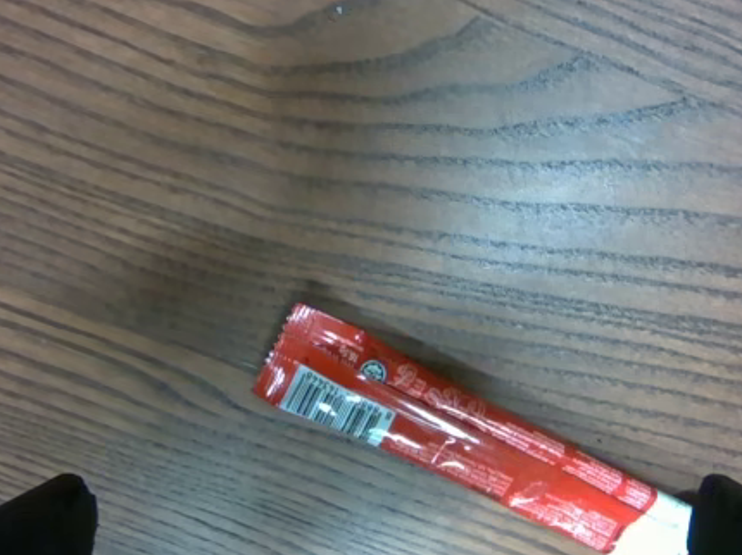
### How far to go forward till I'm level with the red stick pack at (337, 378), in centimetres? A rough figure will do. Answer in JSON.
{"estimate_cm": 7}

### On which side, left or right, of the fingers is the red stick pack at (337, 378)? Answer in JSON.
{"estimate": "left"}

